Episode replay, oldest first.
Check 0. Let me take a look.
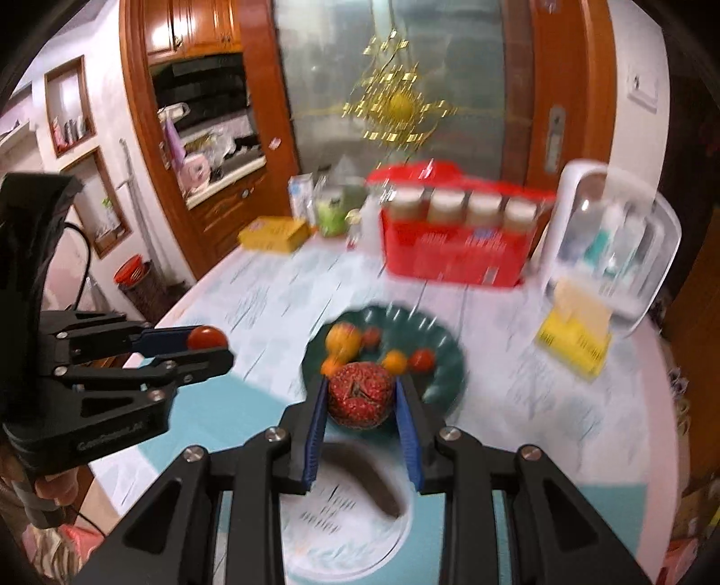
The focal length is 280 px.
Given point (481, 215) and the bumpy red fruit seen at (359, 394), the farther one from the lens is point (481, 215).
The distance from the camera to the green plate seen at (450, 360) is 39 centimeters.
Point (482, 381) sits 38 centimeters from the camera.
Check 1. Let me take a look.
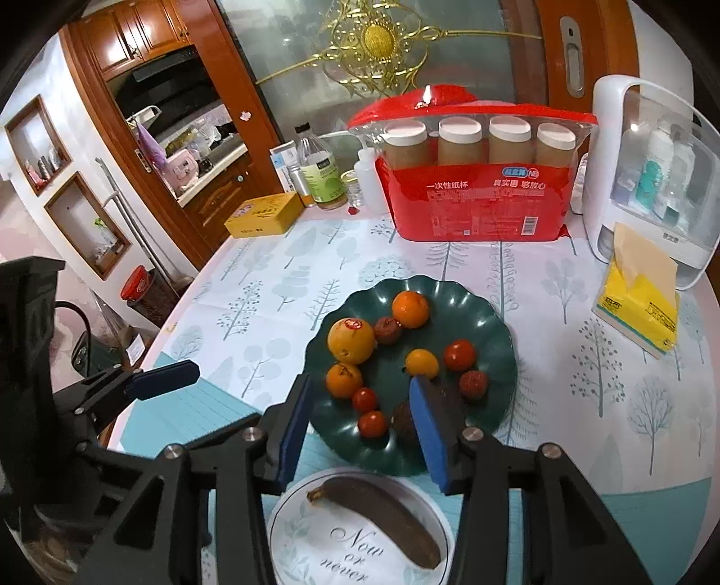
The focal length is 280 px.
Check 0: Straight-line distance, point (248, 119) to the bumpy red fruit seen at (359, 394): 263 centimeters.
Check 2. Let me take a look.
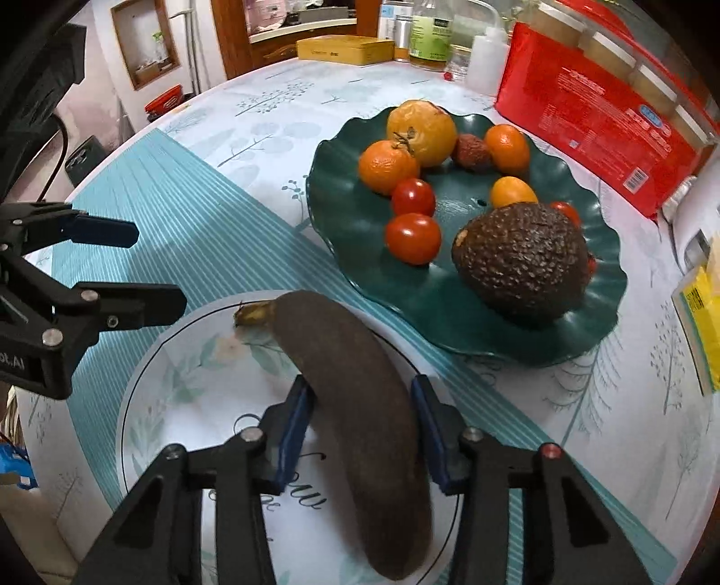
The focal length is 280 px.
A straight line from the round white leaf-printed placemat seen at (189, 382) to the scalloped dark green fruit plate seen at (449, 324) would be 14 centimeters long.
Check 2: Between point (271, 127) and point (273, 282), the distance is 20 centimeters.
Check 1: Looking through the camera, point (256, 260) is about 53 centimeters away.
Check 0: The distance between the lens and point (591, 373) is 32 centimeters.
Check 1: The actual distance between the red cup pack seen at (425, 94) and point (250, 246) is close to 48 centimeters.
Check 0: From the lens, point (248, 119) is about 184 centimeters away.
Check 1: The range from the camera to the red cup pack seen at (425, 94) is 26 centimeters.
